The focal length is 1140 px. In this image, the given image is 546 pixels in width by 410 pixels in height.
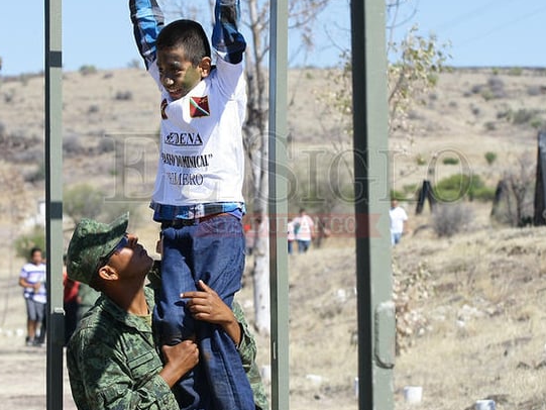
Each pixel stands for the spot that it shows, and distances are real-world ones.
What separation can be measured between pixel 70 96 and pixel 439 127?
22.4m

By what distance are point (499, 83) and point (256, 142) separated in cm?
5691

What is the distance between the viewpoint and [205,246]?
3884mm

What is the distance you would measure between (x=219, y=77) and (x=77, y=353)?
107 centimetres

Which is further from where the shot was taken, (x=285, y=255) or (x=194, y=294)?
(x=285, y=255)

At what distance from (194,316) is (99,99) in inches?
2473

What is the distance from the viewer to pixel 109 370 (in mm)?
3843

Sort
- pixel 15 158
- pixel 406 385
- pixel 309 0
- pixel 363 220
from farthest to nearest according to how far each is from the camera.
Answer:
pixel 15 158, pixel 309 0, pixel 406 385, pixel 363 220

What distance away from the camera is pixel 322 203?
3265 cm

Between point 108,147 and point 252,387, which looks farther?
point 108,147

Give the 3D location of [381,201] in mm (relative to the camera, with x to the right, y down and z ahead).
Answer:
(255, -8, 2669)

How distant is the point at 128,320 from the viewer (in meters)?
3.92

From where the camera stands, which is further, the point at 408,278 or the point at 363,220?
the point at 408,278

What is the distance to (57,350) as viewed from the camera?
432cm

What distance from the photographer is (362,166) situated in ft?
8.85

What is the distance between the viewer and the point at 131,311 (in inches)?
157

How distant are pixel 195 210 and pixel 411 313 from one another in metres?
9.25

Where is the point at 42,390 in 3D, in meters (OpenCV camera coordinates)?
(-2.45, 1.97, 12.24)

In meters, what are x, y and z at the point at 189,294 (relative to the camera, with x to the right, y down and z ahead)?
(-0.28, 0.29, 3.78)

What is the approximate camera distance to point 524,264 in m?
16.0

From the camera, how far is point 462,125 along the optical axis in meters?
58.1

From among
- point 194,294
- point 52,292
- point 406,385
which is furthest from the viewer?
point 406,385

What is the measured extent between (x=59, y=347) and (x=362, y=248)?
2.00 meters
